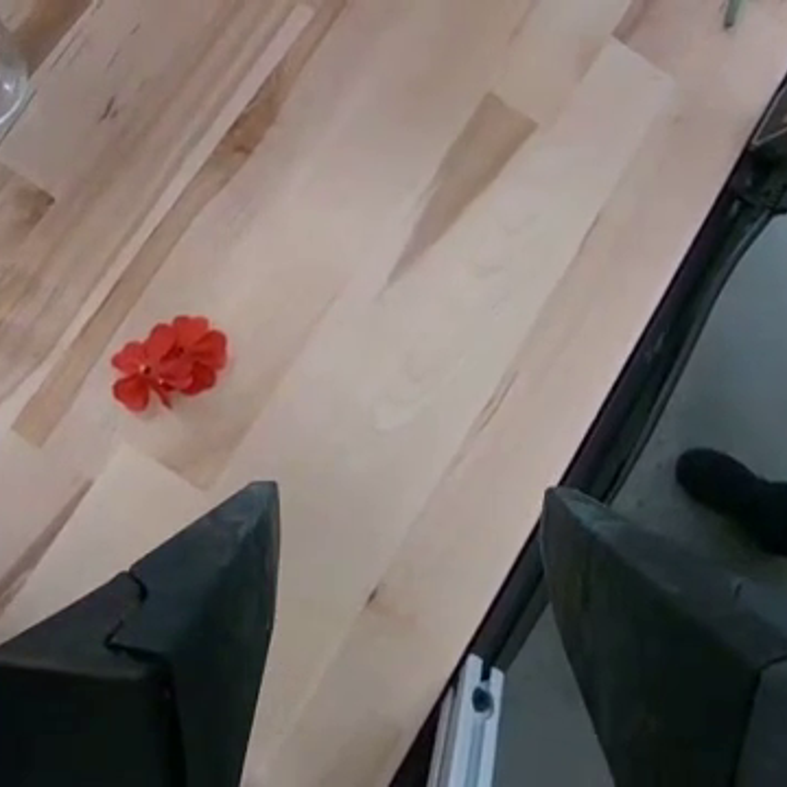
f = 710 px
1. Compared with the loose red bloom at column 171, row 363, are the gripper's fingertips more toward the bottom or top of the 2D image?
The gripper's fingertips are nearer the bottom of the 2D image than the loose red bloom at column 171, row 363.
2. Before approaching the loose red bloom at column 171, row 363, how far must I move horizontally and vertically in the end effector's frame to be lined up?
Go 0.093 m to the left and 0.037 m down.
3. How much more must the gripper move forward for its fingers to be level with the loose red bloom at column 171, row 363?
Roughly 0.204 m.
